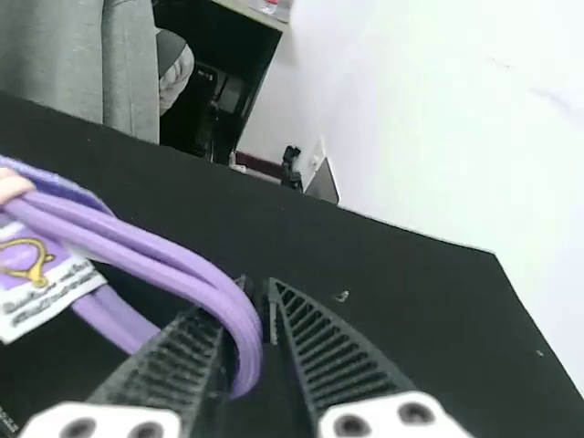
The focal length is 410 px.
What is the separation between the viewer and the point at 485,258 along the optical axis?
545 millimetres

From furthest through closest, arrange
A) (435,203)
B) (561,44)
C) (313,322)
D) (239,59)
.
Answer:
(239,59)
(435,203)
(561,44)
(313,322)

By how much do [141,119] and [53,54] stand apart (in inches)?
10.07

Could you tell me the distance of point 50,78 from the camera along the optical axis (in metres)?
0.620

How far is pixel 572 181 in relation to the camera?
0.484 m

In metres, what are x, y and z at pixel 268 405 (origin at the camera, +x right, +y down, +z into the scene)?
(-0.012, 0.130, 0.282)

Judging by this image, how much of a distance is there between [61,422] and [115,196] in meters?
0.340

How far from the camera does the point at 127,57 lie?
773mm

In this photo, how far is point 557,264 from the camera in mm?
484

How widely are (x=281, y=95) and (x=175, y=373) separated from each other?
172.9 cm

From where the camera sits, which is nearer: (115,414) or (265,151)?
(115,414)

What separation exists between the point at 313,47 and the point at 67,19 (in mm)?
1035

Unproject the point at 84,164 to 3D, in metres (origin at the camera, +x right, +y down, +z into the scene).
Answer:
(-0.195, -0.048, 0.402)

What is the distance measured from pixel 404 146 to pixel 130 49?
22.25 inches

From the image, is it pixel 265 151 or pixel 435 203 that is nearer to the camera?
pixel 435 203

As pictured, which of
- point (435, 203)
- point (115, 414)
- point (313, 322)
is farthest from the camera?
point (435, 203)

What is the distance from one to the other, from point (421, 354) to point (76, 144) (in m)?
0.391

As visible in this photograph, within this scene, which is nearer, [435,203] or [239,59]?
[435,203]

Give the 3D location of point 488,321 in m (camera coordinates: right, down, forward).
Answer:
(0.220, 0.117, 0.452)

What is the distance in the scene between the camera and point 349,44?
1224 millimetres

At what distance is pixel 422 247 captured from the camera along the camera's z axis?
513 millimetres

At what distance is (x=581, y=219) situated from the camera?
0.465 metres

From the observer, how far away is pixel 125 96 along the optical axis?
79.9 centimetres
